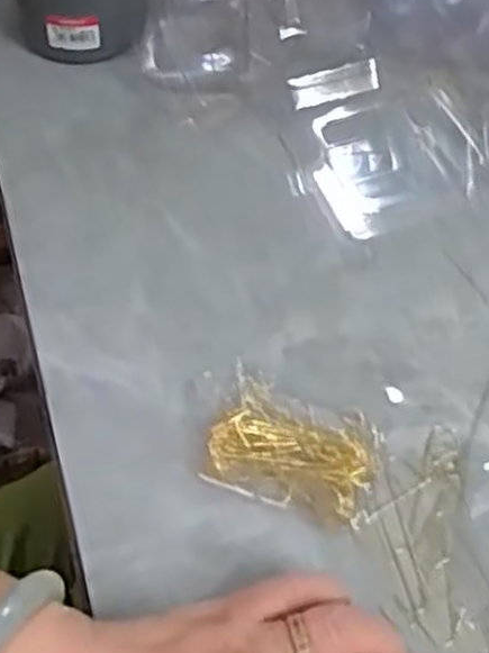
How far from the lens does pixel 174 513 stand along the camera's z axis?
380 millimetres

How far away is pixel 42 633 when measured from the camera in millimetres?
309

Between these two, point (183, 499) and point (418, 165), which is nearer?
point (183, 499)

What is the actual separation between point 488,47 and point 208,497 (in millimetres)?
331

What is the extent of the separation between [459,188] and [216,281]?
6.11 inches

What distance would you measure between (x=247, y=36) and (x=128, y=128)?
0.333 feet

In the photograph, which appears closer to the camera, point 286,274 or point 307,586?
point 307,586

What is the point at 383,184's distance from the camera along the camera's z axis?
1.590 ft

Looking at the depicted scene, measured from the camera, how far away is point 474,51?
20.47 inches

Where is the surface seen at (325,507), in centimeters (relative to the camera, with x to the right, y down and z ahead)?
(3.4, 7.3, 38.0)

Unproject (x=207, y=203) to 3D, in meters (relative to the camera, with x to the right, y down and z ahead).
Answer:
(-0.021, -0.070, 0.474)

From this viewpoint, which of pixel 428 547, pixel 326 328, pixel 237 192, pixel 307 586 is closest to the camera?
pixel 307 586

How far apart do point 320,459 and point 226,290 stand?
10.5 cm

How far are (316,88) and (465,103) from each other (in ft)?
0.302

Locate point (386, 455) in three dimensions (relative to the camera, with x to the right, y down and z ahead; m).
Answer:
(0.062, 0.054, 0.395)

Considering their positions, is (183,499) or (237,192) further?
(237,192)

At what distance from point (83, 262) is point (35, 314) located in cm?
4.2

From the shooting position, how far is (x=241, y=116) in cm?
50.7

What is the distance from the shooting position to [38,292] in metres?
0.428

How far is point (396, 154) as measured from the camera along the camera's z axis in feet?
1.621

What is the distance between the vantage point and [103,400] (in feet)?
1.342

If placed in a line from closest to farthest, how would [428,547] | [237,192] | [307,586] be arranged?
[307,586], [428,547], [237,192]

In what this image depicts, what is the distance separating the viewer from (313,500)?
1.249 feet
